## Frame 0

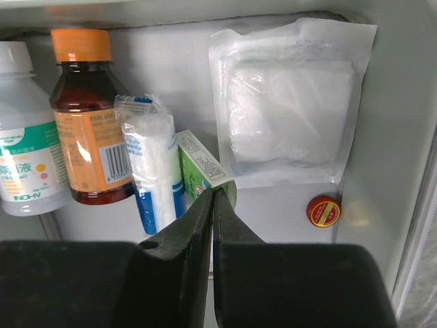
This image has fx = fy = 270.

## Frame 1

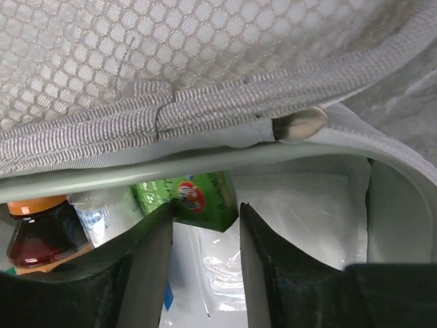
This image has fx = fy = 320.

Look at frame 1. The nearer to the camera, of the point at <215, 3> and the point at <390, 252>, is the point at <215, 3>.
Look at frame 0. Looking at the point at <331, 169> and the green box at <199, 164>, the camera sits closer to the green box at <199, 164>.
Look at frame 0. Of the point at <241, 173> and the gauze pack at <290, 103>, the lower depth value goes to the gauze pack at <290, 103>.
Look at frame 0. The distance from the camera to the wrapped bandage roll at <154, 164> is 15.8 centimeters.
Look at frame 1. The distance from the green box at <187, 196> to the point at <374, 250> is 9.5 centimeters.
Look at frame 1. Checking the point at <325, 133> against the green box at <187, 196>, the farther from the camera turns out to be the green box at <187, 196>.
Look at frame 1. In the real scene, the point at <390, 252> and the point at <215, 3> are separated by 11.9 centimeters, point to point.
